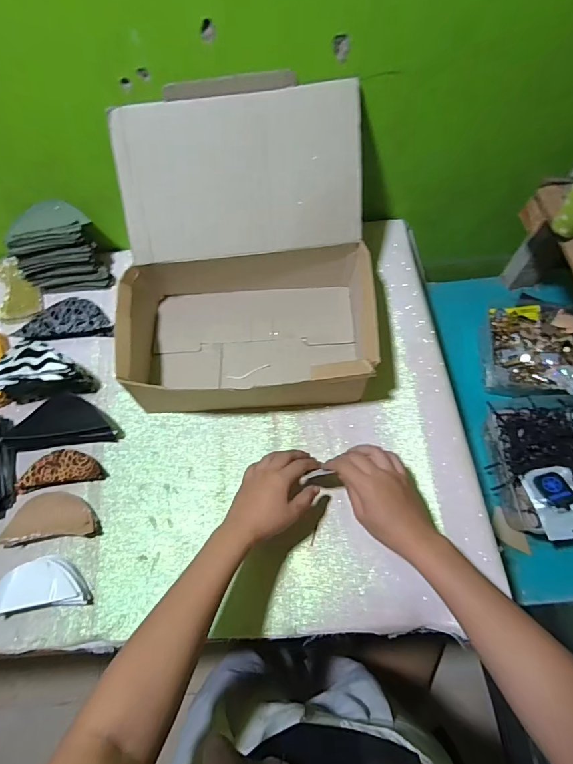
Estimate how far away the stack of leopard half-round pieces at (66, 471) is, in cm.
57.6
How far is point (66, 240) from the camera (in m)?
0.629
